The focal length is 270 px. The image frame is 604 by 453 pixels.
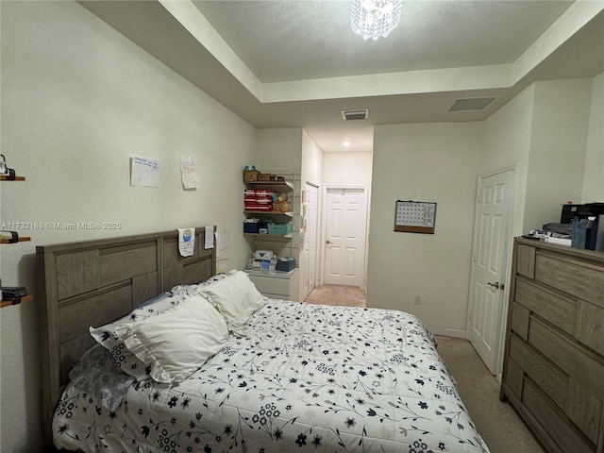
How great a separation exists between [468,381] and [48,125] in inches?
141

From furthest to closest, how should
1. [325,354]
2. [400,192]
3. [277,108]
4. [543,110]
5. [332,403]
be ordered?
[400,192], [277,108], [543,110], [325,354], [332,403]

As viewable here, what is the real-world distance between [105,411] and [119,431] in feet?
0.38

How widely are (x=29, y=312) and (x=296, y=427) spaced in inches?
53.1

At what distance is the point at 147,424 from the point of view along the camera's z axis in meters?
1.24

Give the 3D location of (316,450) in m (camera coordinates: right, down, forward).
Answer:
(0.06, 0.92, 1.08)

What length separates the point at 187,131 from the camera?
2285 millimetres

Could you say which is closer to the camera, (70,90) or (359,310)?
(70,90)

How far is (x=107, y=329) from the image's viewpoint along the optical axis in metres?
1.33

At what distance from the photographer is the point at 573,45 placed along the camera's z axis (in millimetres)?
1681

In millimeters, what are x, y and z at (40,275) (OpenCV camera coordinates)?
(-1210, 225, 1226)

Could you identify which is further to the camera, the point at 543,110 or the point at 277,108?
the point at 277,108

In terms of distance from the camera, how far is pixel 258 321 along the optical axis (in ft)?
6.79

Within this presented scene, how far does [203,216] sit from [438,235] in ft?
9.09

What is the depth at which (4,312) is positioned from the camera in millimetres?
1164

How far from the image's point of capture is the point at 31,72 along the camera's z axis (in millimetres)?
1230

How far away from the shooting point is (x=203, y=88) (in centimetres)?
243

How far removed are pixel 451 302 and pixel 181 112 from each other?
361 cm

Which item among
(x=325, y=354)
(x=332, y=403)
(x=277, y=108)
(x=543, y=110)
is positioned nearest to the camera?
(x=332, y=403)

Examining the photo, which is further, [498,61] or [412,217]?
[412,217]

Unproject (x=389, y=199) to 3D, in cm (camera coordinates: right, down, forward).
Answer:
(113, -35, 342)

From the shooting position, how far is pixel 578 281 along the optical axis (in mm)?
1485

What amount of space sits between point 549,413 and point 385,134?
9.68ft
